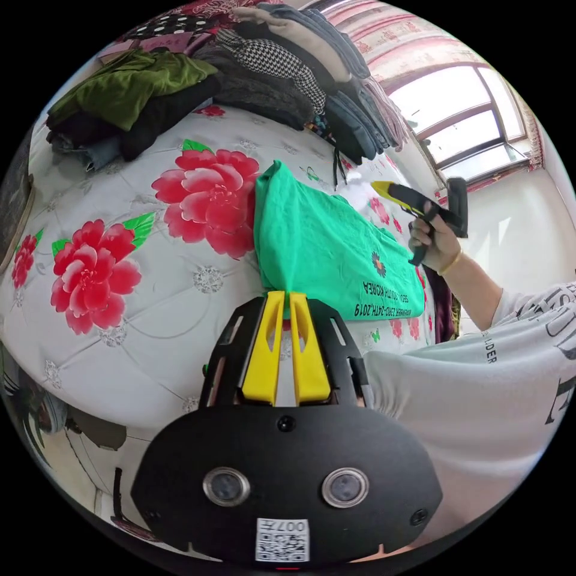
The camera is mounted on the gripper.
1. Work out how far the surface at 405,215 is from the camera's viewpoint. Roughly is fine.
692 mm.
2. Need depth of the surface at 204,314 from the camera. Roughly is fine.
153 mm.
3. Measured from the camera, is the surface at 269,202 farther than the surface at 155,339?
Yep.
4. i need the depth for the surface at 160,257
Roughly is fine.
138 mm.
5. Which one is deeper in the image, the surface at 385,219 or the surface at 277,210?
The surface at 385,219.
